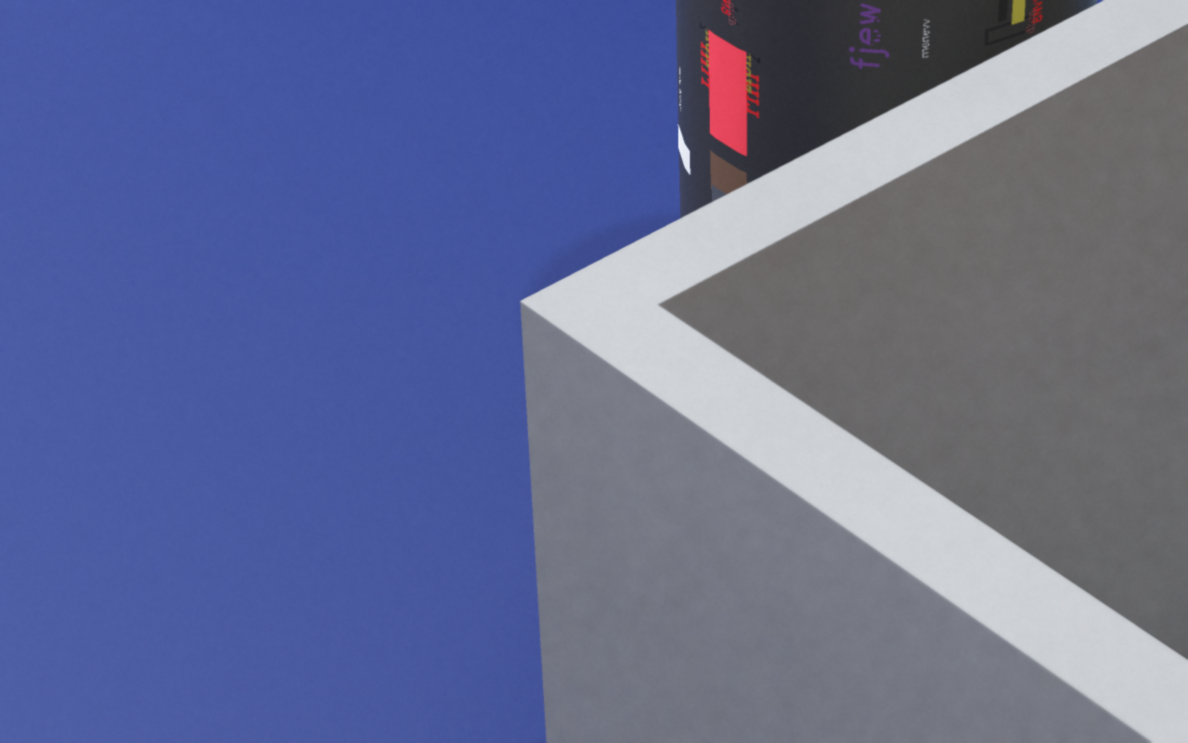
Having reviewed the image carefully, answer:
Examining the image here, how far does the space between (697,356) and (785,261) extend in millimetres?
25

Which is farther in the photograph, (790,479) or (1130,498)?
(1130,498)

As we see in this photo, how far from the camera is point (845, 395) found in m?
0.389

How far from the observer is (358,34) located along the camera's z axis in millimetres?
635

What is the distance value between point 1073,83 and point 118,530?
0.638ft

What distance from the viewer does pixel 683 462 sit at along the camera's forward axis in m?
0.346

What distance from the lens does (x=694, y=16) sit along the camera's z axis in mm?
451

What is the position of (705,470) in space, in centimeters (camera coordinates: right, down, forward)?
(1.2, 1.1, 34.3)

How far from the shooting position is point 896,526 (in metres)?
0.326

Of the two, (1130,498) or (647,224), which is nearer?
(1130,498)

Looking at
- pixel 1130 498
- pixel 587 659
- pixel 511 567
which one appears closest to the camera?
pixel 587 659

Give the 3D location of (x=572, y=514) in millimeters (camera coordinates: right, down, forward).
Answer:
(-3, 17, 370)

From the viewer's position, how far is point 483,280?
0.567m

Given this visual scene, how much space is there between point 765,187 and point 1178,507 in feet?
0.362

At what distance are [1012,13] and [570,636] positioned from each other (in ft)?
0.369

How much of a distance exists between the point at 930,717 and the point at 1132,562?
0.133m

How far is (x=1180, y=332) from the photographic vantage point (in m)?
0.434

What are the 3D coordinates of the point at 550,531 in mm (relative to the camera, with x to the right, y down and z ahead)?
(-5, 19, 376)

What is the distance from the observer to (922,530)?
1.066 feet

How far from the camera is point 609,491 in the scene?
36.1cm

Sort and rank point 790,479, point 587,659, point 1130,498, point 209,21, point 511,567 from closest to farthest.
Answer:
point 790,479 → point 587,659 → point 1130,498 → point 511,567 → point 209,21

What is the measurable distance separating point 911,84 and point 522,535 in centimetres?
11.4
